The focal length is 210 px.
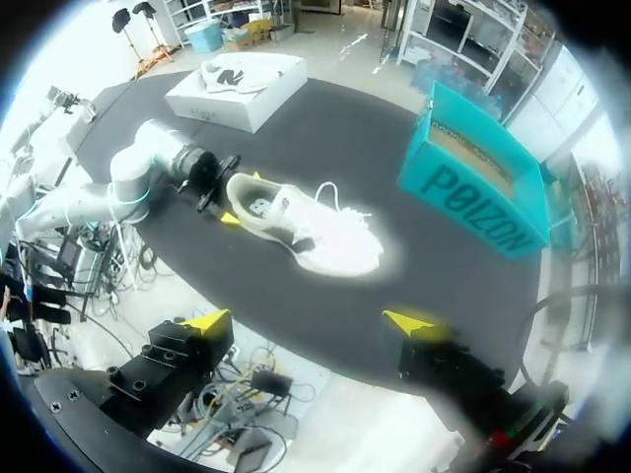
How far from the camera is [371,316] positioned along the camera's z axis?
35.7cm

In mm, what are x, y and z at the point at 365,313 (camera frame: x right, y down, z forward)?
(105, 139, 359)

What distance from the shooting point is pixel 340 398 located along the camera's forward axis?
0.896 metres

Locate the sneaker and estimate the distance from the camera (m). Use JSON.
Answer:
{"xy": [301, 227], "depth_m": 0.314}

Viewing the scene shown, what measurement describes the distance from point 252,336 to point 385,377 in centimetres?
78.9

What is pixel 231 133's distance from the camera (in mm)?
483

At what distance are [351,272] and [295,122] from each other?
40.3 cm

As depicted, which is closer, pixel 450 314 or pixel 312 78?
pixel 450 314

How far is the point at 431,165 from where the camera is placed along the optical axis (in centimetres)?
31.6

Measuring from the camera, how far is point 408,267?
379mm

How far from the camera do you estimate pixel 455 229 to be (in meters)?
0.397

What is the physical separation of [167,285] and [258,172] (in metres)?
1.169

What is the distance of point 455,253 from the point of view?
38.2cm

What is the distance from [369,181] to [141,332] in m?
1.685

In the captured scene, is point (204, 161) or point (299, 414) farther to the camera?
point (299, 414)

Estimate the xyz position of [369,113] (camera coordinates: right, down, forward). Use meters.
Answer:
(0.170, -0.352, 0.492)

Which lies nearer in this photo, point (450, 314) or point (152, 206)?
point (450, 314)

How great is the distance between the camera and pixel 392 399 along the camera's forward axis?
0.884 metres
